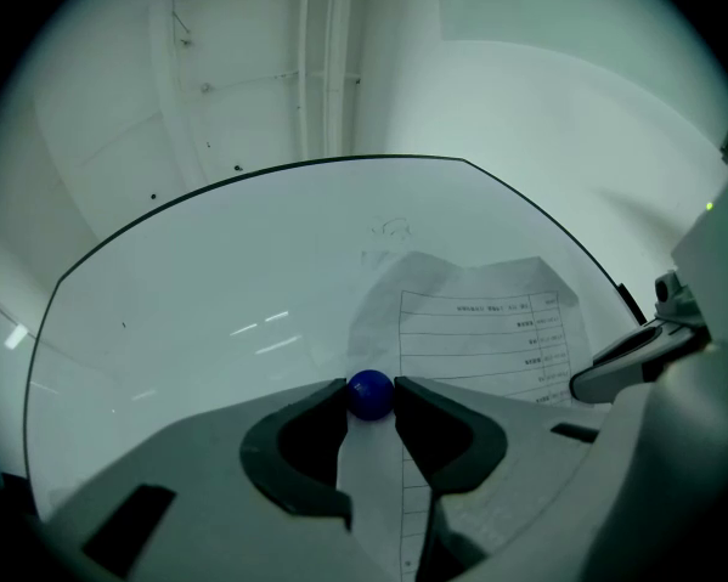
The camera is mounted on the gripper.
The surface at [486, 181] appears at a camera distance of 37 centimeters.
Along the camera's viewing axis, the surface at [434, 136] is 98 centimeters out.
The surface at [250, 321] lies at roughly 12 centimeters from the camera.
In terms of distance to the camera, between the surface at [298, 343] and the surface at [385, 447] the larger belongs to the surface at [298, 343].
